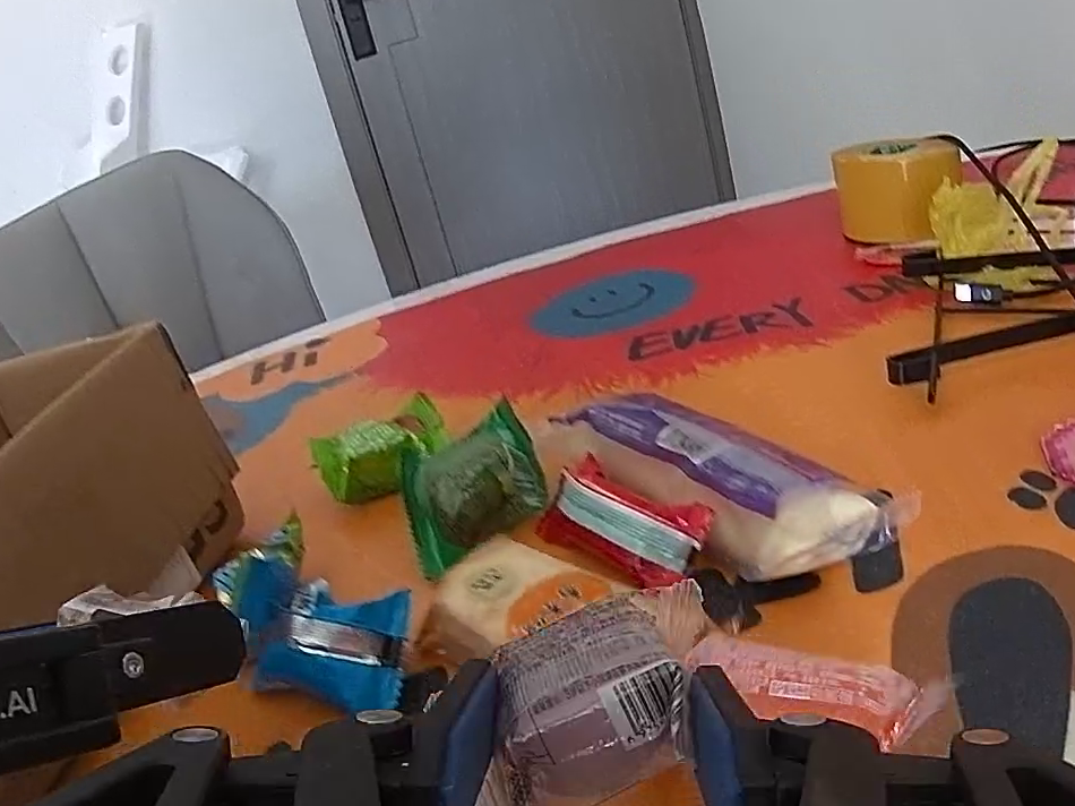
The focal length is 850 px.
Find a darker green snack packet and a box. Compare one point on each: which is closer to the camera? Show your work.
Darker green snack packet: pixel (481, 483), depth ≈ 29.2 cm
Box: pixel (78, 463), depth ≈ 25.0 cm
Depths: 25.0 < 29.2
Closer to the camera: box
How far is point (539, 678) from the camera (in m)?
0.134
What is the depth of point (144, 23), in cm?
152.3
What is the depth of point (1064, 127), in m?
0.775
